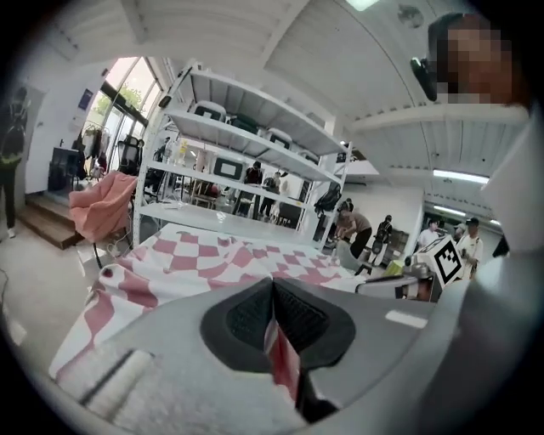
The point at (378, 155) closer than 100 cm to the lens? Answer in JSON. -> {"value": false}
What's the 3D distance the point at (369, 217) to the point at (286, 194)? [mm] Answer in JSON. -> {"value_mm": 3331}
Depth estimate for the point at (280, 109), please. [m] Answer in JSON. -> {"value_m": 1.054}
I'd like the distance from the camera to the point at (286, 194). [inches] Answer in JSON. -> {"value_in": 190.3}
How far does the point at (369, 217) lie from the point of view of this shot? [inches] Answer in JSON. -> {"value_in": 166.2}
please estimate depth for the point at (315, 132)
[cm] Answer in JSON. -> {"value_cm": 129.1}
